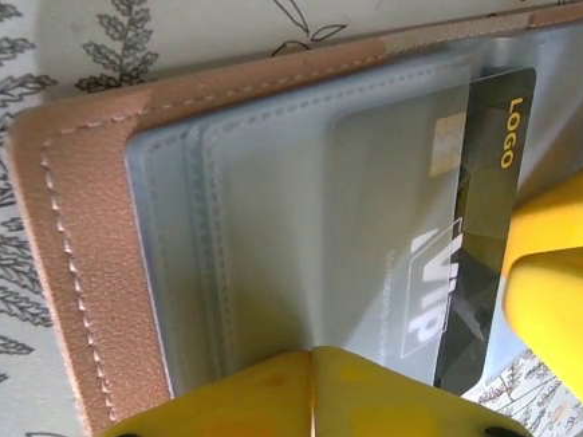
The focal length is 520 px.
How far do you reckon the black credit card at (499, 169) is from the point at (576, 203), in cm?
Estimated: 2.4 centimeters.

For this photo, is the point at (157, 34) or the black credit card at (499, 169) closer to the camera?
The nearer one is the point at (157, 34).

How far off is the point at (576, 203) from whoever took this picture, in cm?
It's about 12.0 centimeters away.

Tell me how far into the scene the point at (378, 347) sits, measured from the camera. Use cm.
Around 10.8 centimeters.

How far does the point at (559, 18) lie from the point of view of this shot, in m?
Approximately 0.114 meters.

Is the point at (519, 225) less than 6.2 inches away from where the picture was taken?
Yep

